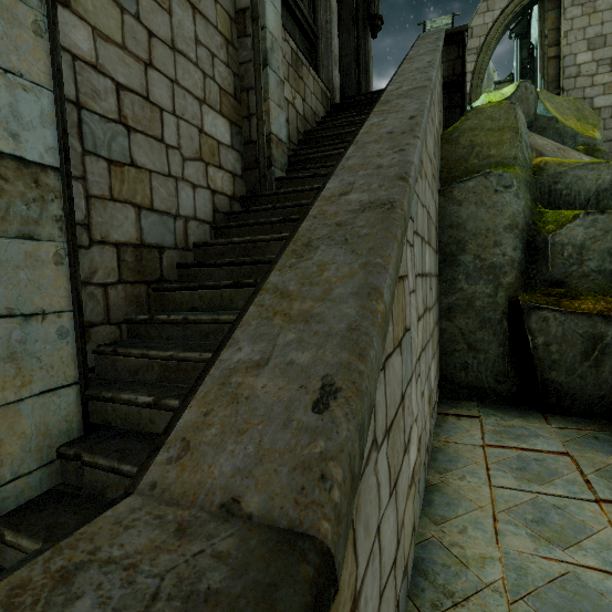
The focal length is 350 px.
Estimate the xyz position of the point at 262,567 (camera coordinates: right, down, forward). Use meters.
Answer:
(-0.07, 0.44, 0.60)

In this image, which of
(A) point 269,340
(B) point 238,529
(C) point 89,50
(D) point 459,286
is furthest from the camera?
(D) point 459,286

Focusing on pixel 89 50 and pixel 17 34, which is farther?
pixel 89 50

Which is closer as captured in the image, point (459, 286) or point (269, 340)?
point (269, 340)

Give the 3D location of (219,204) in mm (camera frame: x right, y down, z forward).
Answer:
(-1017, -1219, 4297)

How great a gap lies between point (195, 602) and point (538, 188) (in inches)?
291

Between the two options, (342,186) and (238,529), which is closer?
(238,529)

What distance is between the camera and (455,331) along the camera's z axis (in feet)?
17.7

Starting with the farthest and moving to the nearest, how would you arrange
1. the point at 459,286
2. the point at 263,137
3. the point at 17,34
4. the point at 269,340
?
the point at 459,286 → the point at 263,137 → the point at 17,34 → the point at 269,340

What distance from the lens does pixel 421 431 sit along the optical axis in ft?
9.12

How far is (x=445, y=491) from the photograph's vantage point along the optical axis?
9.97 feet

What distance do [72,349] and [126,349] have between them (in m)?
0.50

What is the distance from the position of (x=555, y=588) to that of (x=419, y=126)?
3073mm

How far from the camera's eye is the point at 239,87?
4.68 meters

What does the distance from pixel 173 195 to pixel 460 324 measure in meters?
4.36

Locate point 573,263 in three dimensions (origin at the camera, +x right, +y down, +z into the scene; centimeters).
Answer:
(394, -62, 498)

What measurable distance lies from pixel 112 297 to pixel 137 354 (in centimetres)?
65

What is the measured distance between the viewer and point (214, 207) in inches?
165

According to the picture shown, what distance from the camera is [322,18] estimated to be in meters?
7.75

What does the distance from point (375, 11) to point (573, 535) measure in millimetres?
13699

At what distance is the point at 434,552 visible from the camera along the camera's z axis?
234 centimetres

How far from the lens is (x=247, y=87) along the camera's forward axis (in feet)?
15.3

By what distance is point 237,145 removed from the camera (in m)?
4.63
